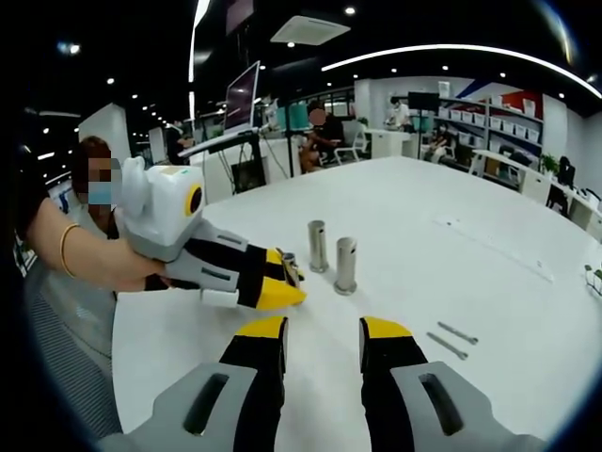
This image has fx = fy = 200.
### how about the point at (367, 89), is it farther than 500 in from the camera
no

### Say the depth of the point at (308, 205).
~42.6 cm

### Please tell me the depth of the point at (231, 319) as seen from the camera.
~18.6 cm

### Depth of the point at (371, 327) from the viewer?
~8.7 cm

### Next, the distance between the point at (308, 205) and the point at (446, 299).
~32.2 cm

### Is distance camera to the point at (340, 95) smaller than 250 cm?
no

